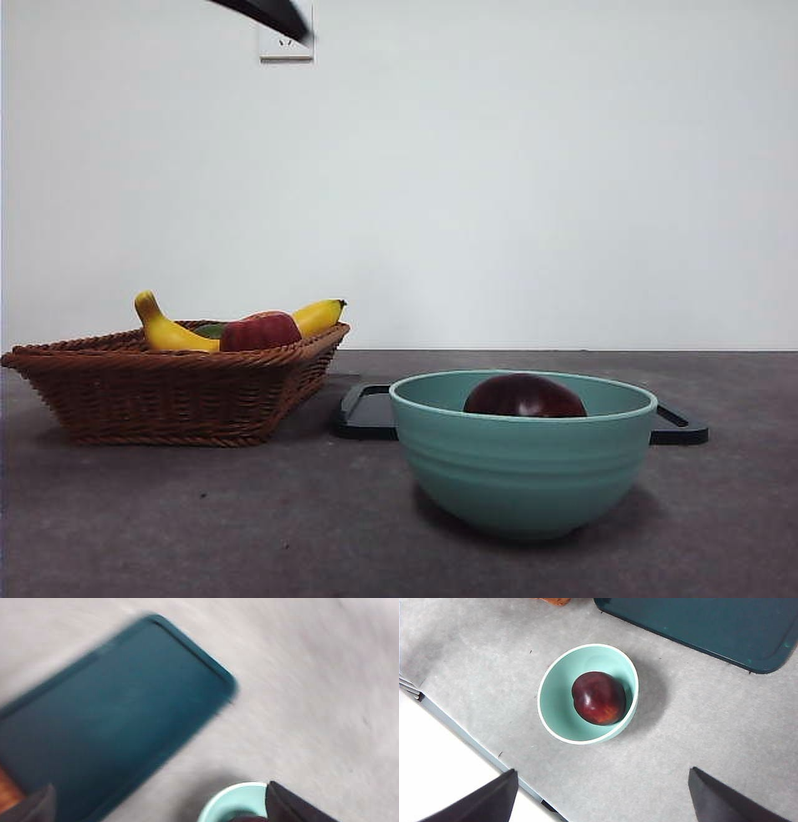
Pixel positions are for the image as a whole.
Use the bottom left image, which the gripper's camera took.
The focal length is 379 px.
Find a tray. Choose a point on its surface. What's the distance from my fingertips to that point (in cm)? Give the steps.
Where the fingertips would meet: at (164, 793), depth ≈ 12.3 cm
Tray: at (109, 719), depth ≈ 42.5 cm
Ahead = object depth - fingertip depth = 42.5 - 12.3 = 30.2 cm
Right of the fingertips ≈ -6.0 cm
Down from the fingertips ≈ -1.1 cm
Total distance = sqrt(ahead^2 + right^2 + down^2) = sqrt(30.2^2 + (-6.0)^2 + (-1.1)^2) = 30.8 cm
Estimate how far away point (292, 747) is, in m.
0.440
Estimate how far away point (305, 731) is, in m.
0.452
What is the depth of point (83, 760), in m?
0.397
